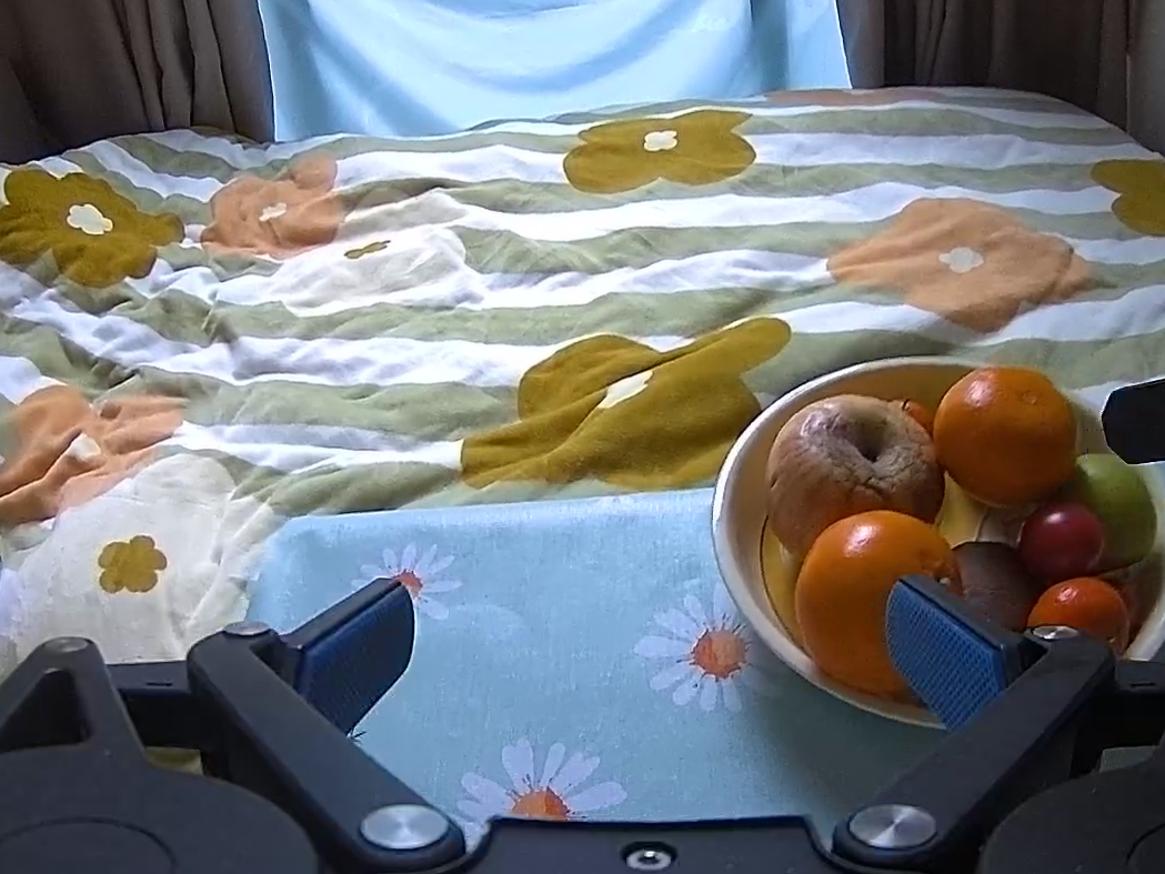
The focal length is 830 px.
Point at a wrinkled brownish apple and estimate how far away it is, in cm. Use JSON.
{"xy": [843, 455], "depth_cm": 29.8}
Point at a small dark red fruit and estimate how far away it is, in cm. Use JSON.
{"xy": [1060, 535], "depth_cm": 26.7}
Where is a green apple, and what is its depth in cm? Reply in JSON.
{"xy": [1103, 481], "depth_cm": 28.9}
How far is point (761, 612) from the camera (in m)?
0.292
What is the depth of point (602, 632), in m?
0.330
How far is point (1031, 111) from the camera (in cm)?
120.4
